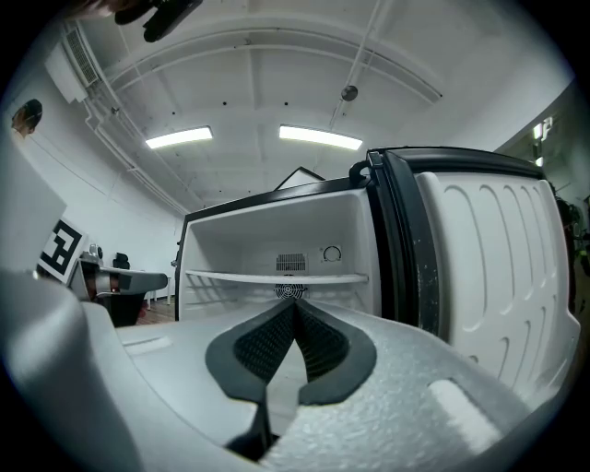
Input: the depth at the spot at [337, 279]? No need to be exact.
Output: 6 in
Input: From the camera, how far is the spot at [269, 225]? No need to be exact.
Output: 11 in
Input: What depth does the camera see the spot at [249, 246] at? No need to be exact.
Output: 17 in
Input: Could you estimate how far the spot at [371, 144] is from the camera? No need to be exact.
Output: 95 in
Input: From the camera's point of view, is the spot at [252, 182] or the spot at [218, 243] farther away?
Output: the spot at [252, 182]
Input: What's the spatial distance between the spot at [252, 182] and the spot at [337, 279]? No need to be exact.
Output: 164 in
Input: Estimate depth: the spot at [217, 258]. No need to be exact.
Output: 14 in
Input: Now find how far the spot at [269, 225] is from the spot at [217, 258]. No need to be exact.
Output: 8 in
